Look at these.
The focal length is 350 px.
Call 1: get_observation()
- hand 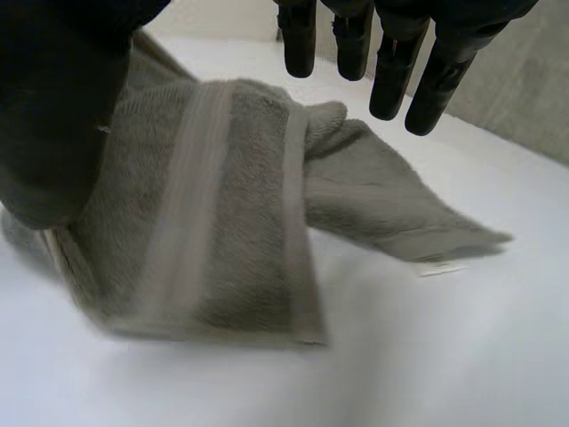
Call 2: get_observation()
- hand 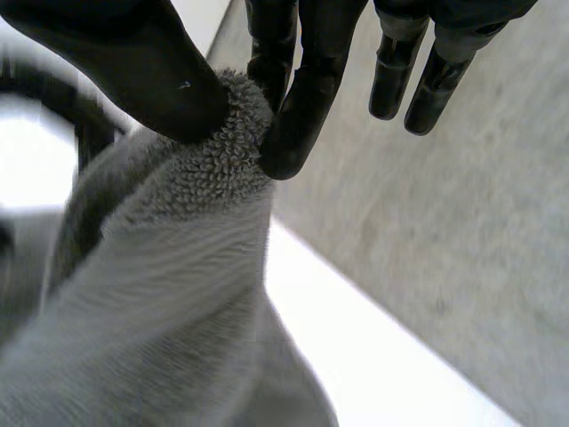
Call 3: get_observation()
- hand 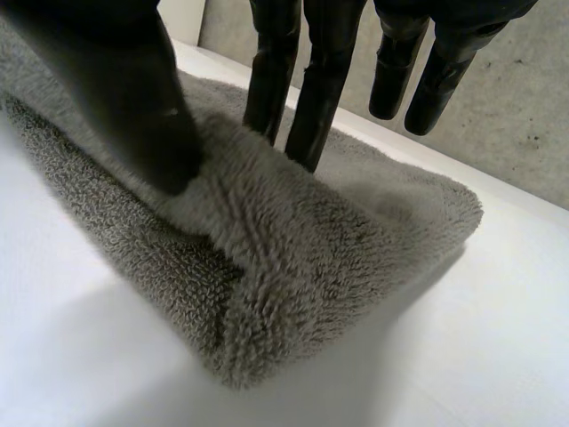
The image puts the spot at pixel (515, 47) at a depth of 52.3cm.
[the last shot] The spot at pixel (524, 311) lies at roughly 25.6cm from the camera.
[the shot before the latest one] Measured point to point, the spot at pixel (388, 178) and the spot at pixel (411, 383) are 35.1cm apart.
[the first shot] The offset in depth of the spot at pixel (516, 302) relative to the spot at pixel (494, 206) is -11.8cm.
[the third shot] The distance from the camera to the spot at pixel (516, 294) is 27.1cm.
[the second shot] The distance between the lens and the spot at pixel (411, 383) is 50.6cm.
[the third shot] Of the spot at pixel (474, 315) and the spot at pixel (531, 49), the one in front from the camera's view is the spot at pixel (474, 315).
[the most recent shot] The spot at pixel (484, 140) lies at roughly 57.0cm from the camera.
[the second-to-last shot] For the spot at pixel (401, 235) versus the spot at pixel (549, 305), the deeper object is the spot at pixel (401, 235).
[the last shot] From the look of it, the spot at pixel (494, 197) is 46.8cm from the camera.
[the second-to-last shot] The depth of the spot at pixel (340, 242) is 71.7cm.
